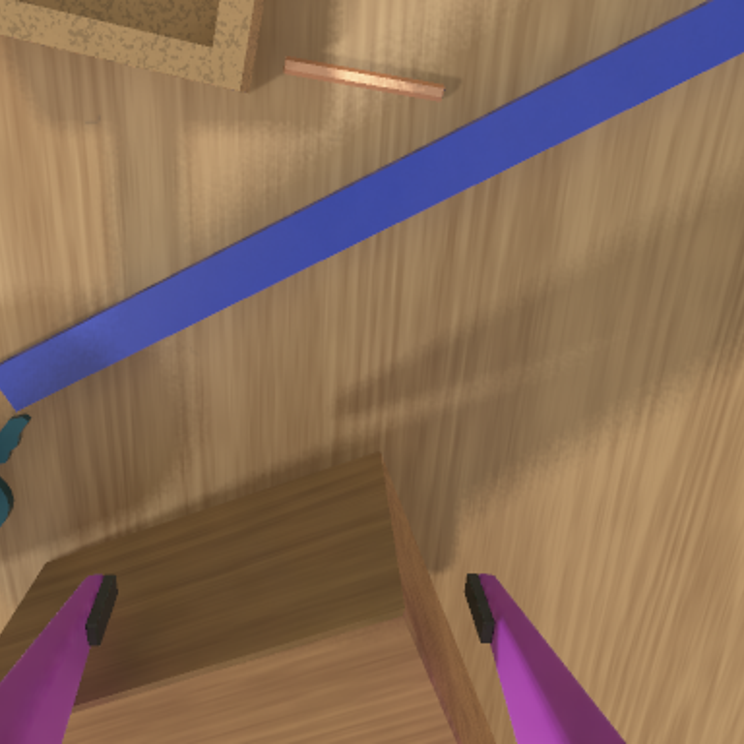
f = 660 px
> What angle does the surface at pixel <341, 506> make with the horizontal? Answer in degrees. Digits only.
90
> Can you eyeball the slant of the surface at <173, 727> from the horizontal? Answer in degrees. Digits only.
0
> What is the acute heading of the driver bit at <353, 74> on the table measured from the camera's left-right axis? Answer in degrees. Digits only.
11
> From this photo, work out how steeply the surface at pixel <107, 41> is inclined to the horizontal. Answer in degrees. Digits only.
0
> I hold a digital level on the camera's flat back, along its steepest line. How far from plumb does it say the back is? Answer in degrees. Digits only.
69
